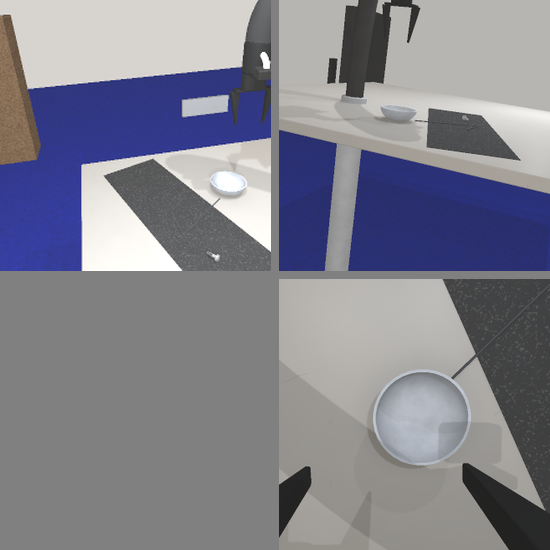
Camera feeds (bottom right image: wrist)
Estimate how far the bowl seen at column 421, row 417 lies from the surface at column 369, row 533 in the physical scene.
Roughly 16.6 centimetres

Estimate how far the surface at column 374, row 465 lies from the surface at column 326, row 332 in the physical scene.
Roughly 17.1 centimetres

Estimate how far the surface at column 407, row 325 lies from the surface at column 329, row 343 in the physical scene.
Roughly 9.3 centimetres

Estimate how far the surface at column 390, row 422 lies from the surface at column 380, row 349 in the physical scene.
Roughly 8.6 centimetres

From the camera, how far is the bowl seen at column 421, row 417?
Roughly 36.8 centimetres

